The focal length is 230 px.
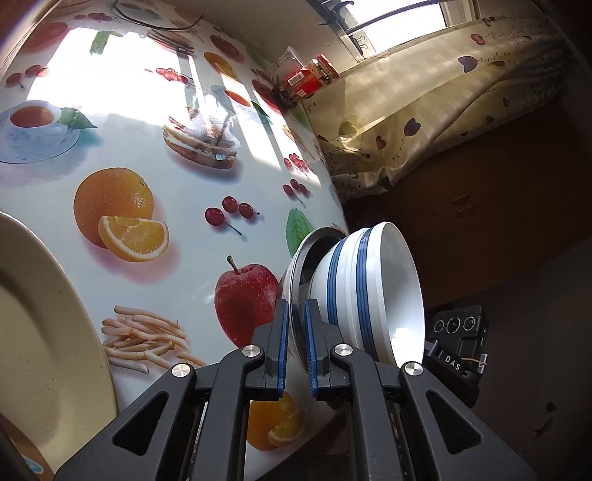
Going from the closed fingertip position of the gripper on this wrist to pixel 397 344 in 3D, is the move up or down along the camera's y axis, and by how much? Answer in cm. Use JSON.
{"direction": "down", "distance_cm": 4.5}

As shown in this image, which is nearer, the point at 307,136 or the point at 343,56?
the point at 307,136

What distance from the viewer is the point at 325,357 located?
7.5 centimetres

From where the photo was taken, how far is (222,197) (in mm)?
209

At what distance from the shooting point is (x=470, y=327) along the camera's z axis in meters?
0.195

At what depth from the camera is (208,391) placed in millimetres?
62

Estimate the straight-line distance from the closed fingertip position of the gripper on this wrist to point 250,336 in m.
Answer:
0.077

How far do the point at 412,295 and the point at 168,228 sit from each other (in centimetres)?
20.9

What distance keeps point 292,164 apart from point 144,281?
28.4 cm

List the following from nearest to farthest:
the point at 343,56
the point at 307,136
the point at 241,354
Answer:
the point at 241,354 → the point at 307,136 → the point at 343,56

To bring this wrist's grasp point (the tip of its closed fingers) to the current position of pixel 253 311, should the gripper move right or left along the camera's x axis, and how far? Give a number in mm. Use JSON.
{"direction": "left", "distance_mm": 36}

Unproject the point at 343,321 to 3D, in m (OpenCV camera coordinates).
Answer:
(0.026, 0.038, 0.111)

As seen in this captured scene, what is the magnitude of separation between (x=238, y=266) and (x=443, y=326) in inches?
10.32

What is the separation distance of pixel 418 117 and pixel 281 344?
0.723 meters

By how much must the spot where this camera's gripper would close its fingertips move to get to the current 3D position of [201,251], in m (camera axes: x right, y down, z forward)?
(-0.075, -0.032, 0.043)

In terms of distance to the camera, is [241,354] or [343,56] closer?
[241,354]

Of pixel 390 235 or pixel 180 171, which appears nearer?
pixel 390 235

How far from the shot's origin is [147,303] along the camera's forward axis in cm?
12.5

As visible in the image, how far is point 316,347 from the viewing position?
0.263ft

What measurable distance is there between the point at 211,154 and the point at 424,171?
1.025m

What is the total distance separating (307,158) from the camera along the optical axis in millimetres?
402

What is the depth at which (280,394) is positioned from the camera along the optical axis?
2.60 inches

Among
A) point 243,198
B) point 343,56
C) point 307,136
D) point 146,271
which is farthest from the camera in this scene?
point 343,56

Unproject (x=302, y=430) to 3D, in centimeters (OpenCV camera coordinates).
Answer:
(0.9, 19.2, 18.2)

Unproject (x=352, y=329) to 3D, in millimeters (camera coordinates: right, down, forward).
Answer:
(30, 41, 108)

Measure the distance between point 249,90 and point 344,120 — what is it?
328 millimetres

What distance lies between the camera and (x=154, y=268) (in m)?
0.137
